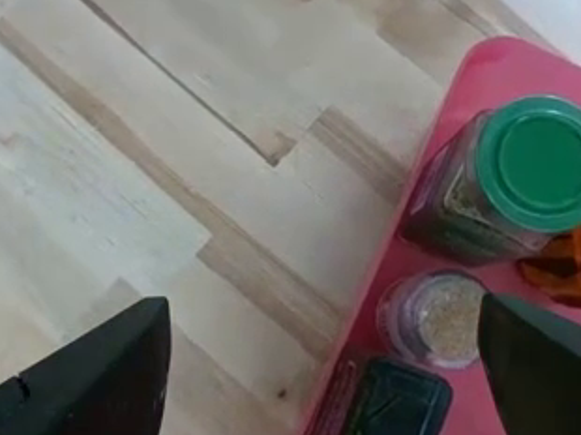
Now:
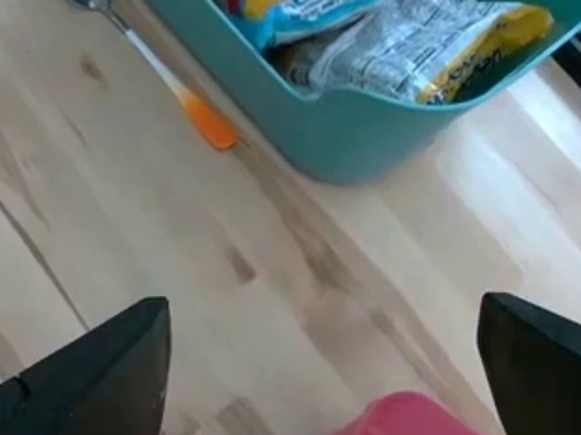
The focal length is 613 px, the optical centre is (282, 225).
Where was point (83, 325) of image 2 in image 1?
[161, 70]
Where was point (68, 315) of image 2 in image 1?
[144, 62]
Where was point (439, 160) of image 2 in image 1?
out of view
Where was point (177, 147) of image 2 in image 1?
out of view
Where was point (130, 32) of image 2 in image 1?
out of view
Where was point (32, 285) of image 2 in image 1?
[104, 43]
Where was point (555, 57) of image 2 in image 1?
out of view
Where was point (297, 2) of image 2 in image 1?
out of view
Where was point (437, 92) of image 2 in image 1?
out of view
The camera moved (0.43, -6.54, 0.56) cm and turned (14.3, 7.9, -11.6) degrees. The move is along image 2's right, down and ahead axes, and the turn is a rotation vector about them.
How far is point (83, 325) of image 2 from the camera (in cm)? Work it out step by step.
Match in image 1: (161, 70)
Lens distortion: small
Without the rotation = (161, 70) rotated by (-14.3, -7.9, 11.6) degrees = (95, 193)
Shift in y = 193 - 325 = -132 px
Pixels from centre = 193 - 225 = -32 px
Depth = (focal length * move down - pixels from centre * move ahead) / shift = (613 * (-6.54) - (-32) * 0.56) / (-132) = (-4009.02 - (-17.92)) / (-132) = -3991.1 / (-132) = 30.2 cm
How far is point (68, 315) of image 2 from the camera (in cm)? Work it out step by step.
Match in image 1: (144, 62)
Lens distortion: small
Without the rotation = (144, 62) rotated by (-14.3, -7.9, 11.6) degrees = (80, 182)
Shift in y = 182 - 315 = -133 px
Pixels from centre = 182 - 225 = -43 px
Depth = (focal length * move down - pixels from centre * move ahead) / shift = (613 * (-6.54) - (-43) * 0.56) / (-133) = (-4009.02 - (-24.08)) / (-133) = -3984.94 / (-133) = 30.0 cm
